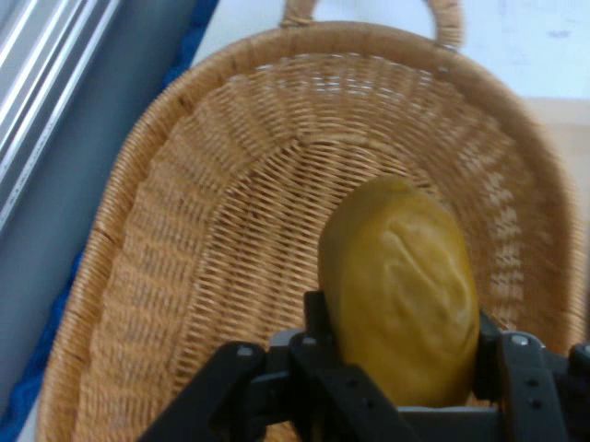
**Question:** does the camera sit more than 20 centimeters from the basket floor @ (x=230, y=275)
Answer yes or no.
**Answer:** Yes

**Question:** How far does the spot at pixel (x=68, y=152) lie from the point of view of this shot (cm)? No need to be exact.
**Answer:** That's 57 centimeters.

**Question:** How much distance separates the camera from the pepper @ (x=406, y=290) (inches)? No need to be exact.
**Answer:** 6 inches or so.

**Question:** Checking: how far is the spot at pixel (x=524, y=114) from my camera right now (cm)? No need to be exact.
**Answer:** Roughly 34 centimeters.

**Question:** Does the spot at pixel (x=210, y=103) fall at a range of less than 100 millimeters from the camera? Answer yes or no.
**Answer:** No

